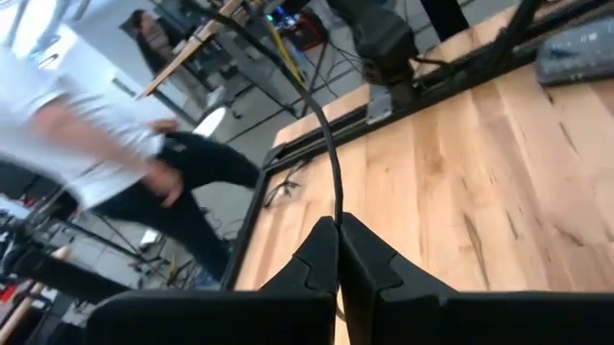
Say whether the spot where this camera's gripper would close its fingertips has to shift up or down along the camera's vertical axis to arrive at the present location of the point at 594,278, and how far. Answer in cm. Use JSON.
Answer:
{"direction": "down", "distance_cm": 6.9}

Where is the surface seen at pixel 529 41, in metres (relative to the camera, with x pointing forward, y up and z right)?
(0.456, 0.199, 0.326)

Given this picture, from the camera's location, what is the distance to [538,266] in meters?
0.294

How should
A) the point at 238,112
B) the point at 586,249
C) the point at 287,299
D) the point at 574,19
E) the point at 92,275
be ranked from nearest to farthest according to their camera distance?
the point at 287,299 → the point at 586,249 → the point at 574,19 → the point at 92,275 → the point at 238,112

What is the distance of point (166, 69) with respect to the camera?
272.5 cm

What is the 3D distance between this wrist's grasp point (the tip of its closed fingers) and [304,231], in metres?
0.447

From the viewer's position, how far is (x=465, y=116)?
468 mm

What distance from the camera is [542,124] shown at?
380mm

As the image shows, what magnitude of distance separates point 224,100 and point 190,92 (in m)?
0.514

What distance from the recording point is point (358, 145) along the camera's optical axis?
0.603 m

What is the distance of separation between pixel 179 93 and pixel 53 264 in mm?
2484

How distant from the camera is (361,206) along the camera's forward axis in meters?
0.497

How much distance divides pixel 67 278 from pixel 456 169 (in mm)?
1815

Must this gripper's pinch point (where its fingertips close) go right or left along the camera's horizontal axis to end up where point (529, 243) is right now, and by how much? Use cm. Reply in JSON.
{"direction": "right", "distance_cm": 21.1}

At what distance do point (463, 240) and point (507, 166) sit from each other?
4.30 inches

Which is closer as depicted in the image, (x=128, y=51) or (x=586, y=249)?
(x=586, y=249)

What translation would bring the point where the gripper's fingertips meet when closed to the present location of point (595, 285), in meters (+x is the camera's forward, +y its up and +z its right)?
(0.151, -0.074, 0.232)

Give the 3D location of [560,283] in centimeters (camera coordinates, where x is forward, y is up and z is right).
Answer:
(27.5, -9.7, 22.5)

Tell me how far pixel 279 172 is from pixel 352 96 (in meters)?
0.243

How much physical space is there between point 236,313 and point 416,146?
1.646 feet

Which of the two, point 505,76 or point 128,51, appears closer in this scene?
point 505,76

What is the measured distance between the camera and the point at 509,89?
1.457 feet

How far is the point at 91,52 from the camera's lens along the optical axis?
4.438 meters

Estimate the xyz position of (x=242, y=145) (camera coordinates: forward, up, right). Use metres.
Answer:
(3.177, 0.308, -0.686)

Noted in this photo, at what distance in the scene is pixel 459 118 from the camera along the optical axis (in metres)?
0.475

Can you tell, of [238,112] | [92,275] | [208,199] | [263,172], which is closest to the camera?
[263,172]

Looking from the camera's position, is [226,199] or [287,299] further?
[226,199]
